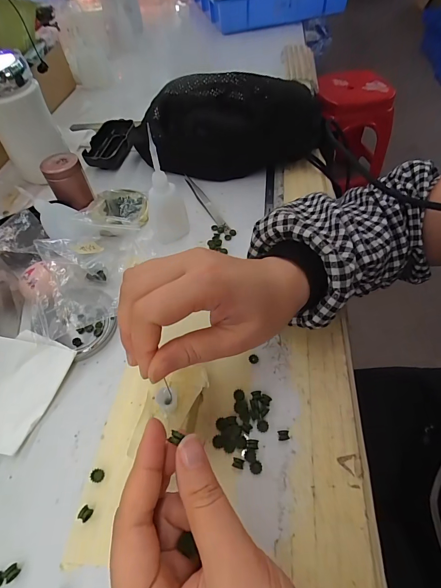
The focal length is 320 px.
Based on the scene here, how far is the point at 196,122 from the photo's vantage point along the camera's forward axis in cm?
38.5

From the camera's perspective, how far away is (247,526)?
0.692 feet

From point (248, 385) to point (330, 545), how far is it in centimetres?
11.3

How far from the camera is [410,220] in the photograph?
0.30 meters

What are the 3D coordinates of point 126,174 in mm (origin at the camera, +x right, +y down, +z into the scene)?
(-146, -184, 481)

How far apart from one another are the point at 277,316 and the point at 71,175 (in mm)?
311

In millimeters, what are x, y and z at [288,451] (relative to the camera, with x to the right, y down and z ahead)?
(50, 116, 236)

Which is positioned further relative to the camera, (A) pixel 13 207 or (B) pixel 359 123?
(B) pixel 359 123

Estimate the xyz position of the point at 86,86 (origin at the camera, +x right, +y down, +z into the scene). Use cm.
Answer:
(-29.1, -45.2, 67.2)

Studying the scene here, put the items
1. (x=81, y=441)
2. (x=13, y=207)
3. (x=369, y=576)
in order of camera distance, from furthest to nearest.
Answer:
(x=13, y=207), (x=81, y=441), (x=369, y=576)

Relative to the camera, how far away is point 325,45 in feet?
6.92

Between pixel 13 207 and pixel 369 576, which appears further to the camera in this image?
pixel 13 207

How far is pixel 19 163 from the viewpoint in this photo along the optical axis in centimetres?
43.0

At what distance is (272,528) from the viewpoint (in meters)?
0.21

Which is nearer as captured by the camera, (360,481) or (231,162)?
(360,481)

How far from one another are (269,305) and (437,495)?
0.29 metres

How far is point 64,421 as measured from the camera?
0.843 feet

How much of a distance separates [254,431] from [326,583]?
0.09 m

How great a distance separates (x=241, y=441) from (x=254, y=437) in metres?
0.01

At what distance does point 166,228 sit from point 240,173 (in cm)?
15.5

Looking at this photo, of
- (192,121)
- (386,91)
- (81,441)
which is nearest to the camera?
(81,441)

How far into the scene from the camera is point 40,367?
272 mm

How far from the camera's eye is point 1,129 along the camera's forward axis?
0.39 m
